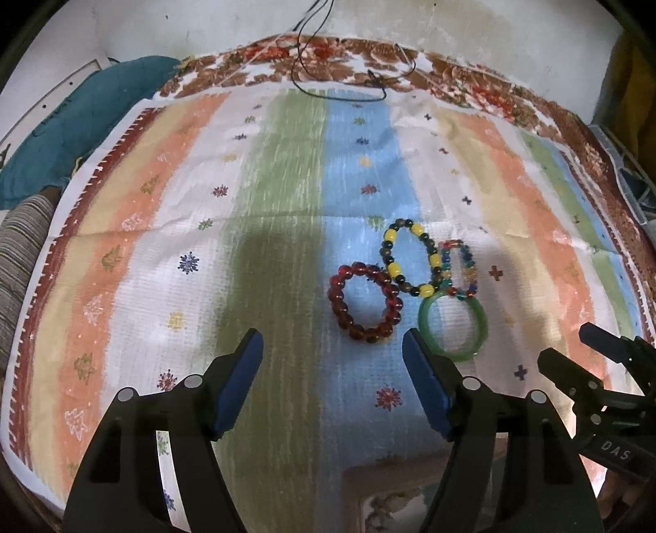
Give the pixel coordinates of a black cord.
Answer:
(343, 99)

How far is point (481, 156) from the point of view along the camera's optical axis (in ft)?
1.187

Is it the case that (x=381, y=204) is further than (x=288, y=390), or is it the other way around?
(x=381, y=204)

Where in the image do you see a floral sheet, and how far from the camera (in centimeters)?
(471, 81), 52.0 centimeters

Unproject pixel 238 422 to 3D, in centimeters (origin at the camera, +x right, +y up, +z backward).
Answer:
(-7.0, -12.0, -16.0)

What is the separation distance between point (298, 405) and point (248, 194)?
235mm

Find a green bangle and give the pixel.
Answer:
[453,324]

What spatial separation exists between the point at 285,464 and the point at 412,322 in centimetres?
16.3

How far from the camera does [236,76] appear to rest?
48.7 centimetres

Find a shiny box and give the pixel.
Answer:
(393, 496)

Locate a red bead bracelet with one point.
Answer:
(366, 301)

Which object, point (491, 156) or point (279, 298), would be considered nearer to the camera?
point (279, 298)

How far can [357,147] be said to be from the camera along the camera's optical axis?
34.1cm

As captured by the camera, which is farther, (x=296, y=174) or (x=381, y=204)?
(x=296, y=174)

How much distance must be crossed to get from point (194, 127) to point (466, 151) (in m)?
0.496

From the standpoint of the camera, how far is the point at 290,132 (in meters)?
0.355

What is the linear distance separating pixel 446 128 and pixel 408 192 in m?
0.243

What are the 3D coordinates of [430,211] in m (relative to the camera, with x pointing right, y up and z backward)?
(0.123, 0.067, -0.280)

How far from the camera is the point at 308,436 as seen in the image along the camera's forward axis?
16.0 cm

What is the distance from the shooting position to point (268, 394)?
17.6cm

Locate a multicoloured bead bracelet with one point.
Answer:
[459,266]

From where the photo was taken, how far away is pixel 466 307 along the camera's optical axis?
221 mm

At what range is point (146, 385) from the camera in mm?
163
